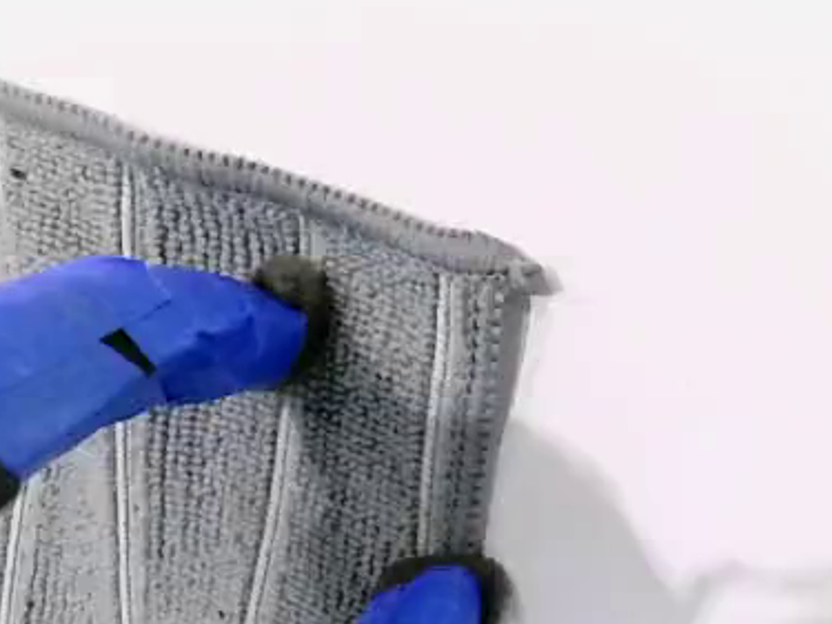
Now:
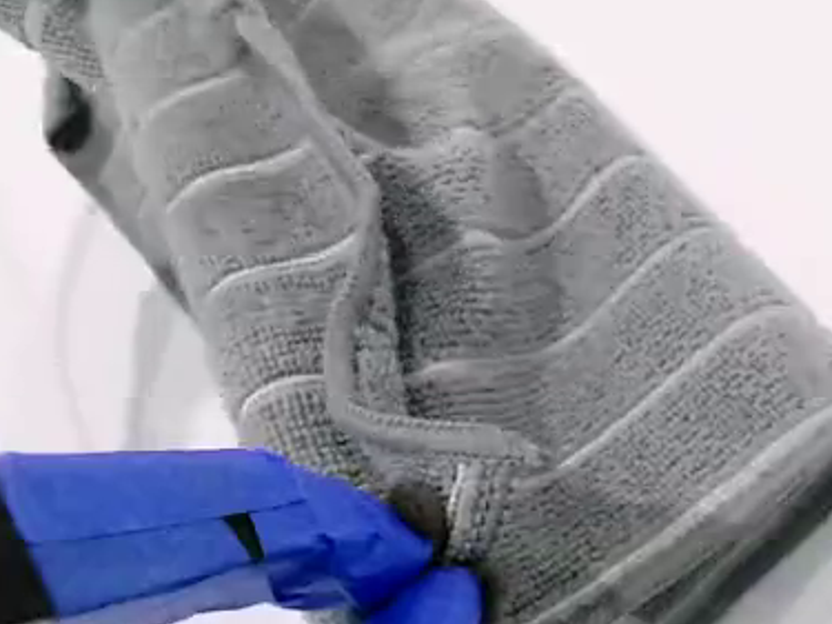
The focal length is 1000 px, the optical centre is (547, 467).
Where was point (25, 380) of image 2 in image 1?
out of view
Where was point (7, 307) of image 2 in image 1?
out of view
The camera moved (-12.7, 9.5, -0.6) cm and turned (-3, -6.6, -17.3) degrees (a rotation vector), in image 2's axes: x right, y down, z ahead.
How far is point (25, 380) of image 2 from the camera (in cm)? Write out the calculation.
Match in image 1: out of view, so can't triangulate
Depth ≈ 41.3 cm
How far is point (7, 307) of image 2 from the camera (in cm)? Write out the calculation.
Match in image 1: out of view, so can't triangulate
Depth ≈ 42.1 cm
